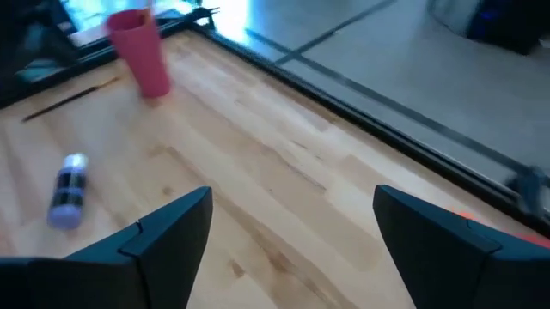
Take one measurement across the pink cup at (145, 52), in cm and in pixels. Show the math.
Real size ≈ 6.1 cm
Endpoints: (123, 59), (160, 48)
Size in the image = √((160 − 123)² + (59 − 48)²) = 39 px
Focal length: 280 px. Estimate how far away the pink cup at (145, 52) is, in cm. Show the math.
Depth = focal length × real size / size in the image = 280 × 6.1 / 39 = 43.8 cm
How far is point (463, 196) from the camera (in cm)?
35.9
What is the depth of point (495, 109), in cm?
167.8
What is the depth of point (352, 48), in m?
2.149
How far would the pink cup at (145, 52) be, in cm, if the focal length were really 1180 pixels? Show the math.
Depth = focal length × real size / size in the image = 1180 × 6.1 / 39 = 184.6 cm
